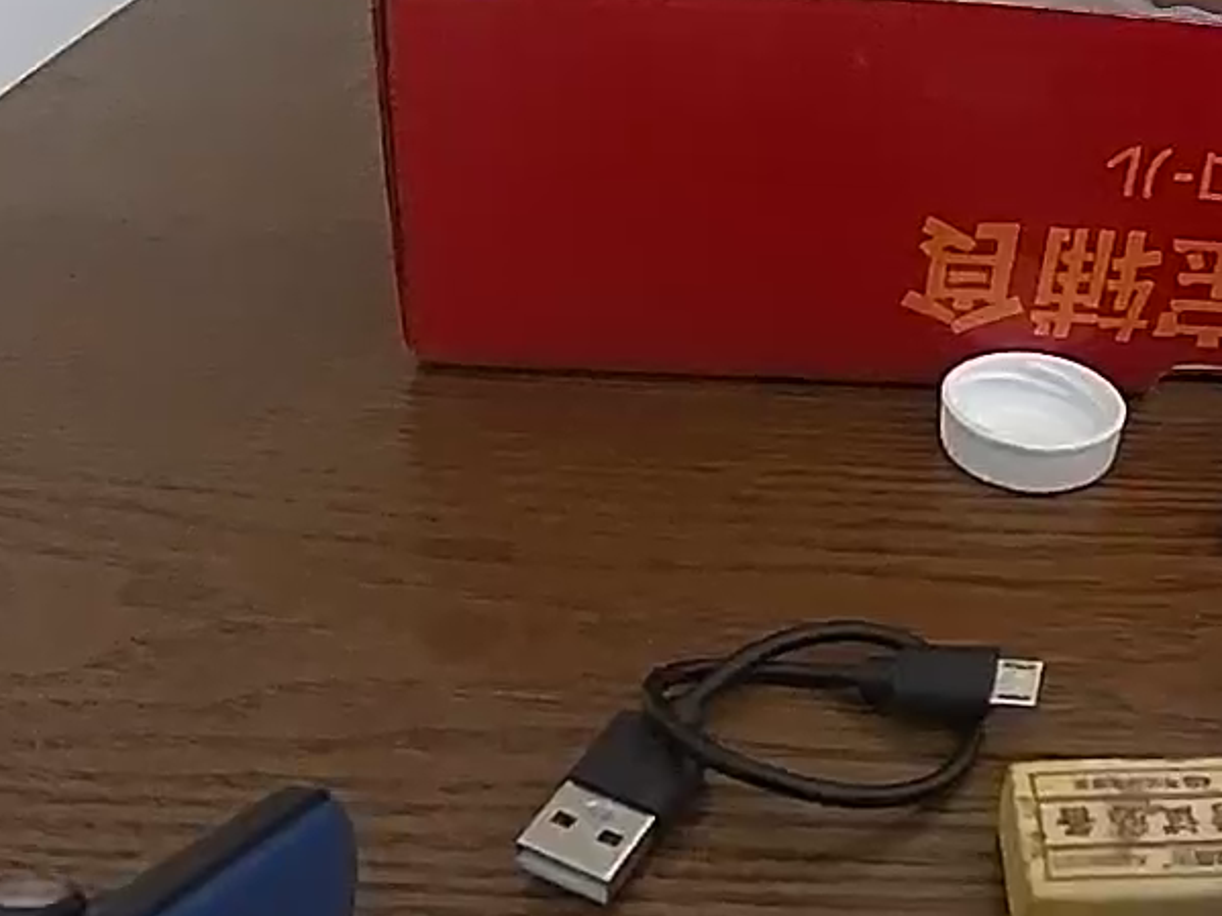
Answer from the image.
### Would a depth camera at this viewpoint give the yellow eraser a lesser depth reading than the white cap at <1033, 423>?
yes

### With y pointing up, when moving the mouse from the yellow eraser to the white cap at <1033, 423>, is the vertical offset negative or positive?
positive

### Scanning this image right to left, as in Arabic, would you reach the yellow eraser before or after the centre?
before

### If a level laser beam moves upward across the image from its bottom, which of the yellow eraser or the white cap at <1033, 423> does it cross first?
the yellow eraser

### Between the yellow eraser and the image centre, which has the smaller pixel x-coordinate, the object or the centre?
the centre

